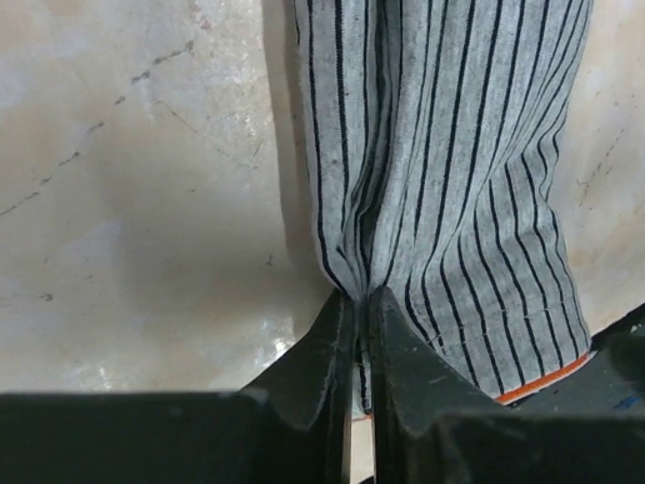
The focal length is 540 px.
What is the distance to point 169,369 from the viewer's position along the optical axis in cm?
13.4

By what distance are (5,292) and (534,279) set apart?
0.446 ft

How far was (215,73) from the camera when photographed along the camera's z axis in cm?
10.8

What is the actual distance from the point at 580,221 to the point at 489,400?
15.3 centimetres

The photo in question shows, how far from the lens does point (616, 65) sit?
0.173 m

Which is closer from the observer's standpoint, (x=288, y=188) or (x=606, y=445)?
(x=606, y=445)

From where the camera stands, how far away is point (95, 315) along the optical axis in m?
0.118

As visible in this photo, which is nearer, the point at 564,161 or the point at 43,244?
the point at 43,244

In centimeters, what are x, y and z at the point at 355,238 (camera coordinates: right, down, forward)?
(0.8, -0.1, 13.4)

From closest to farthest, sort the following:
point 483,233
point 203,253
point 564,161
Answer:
point 203,253, point 483,233, point 564,161

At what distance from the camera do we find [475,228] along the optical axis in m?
0.156

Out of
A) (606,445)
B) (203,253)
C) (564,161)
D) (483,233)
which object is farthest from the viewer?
(564,161)

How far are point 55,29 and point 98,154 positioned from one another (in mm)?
23

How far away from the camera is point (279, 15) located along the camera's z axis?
0.109m

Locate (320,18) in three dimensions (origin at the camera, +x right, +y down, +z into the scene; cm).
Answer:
(0.0, -4.5, 10.8)

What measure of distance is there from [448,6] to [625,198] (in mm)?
142

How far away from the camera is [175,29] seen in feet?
0.329

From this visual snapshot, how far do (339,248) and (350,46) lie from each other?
0.155 ft

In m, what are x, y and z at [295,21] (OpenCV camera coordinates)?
(-0.005, -0.046, 0.111)

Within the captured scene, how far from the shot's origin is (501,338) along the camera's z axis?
15.6 cm

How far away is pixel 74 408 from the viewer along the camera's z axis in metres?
0.037

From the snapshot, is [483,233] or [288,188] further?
[483,233]

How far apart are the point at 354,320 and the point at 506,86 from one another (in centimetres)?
7.1
